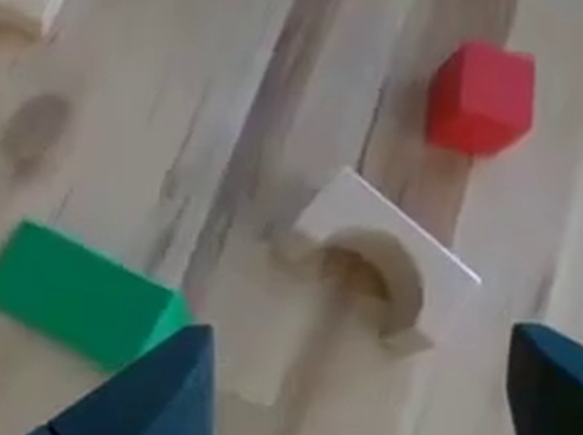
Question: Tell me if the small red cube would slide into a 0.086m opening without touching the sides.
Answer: Yes

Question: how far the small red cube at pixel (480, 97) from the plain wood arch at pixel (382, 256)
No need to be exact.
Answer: 0.07m

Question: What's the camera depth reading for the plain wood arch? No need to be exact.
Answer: 0.28m

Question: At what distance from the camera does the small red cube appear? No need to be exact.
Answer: 0.29m

